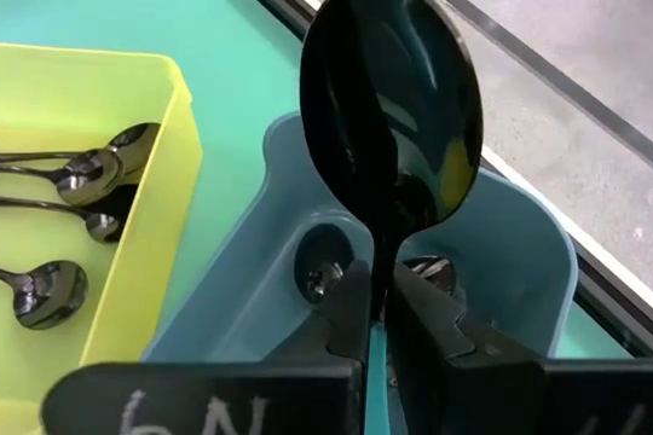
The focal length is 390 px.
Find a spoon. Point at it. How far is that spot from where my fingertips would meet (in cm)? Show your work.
Where the fingertips would meet: at (387, 281), depth ≈ 10.9 cm
Spoon: at (391, 98), depth ≈ 8.1 cm
Forward = object depth - fingertip depth = 8.1 - 10.9 = -2.8 cm
Right of the fingertips ≈ -0.2 cm
Down from the fingertips ≈ -4.2 cm
Distance = √(forward² + right² + down²) = √((-2.8)² + (-0.2)² + (-4.2)²) = 5.1 cm
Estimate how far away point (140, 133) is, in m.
0.242
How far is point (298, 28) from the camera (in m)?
0.297
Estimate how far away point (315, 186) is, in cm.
21.6
